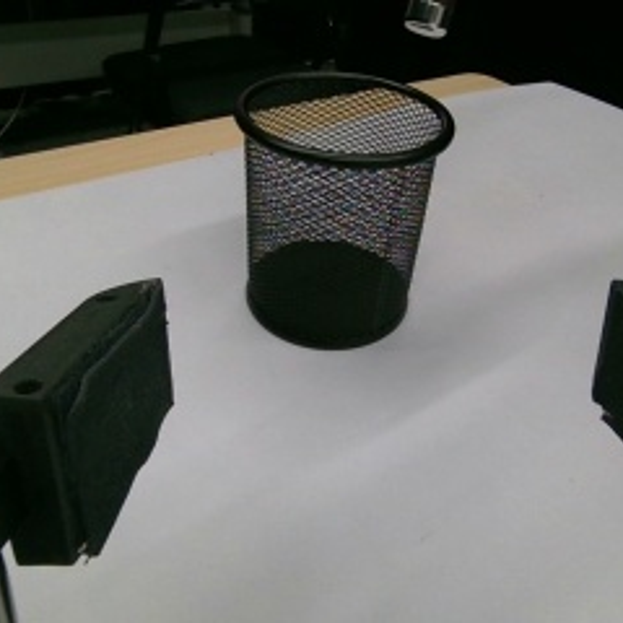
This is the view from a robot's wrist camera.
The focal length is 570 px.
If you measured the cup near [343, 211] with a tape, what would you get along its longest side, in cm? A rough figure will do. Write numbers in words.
Thirteen centimetres
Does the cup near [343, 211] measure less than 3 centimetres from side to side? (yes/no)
No
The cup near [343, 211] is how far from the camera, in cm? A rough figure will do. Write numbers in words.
Twenty-two centimetres
